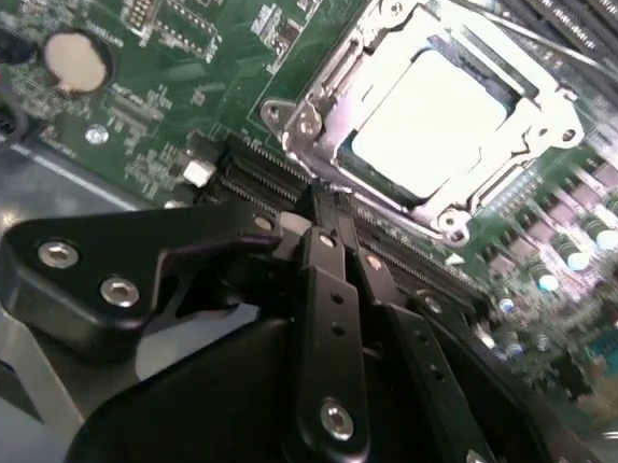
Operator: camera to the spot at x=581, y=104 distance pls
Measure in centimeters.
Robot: About 15.3 cm
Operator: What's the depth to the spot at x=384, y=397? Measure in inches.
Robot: About 3.2 in
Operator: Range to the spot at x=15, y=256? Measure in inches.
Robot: About 2.5 in
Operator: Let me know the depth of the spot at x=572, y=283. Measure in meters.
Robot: About 0.199 m
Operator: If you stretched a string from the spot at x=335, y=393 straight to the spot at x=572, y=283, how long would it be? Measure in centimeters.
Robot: About 17.6 cm
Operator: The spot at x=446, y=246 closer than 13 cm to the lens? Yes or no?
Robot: No
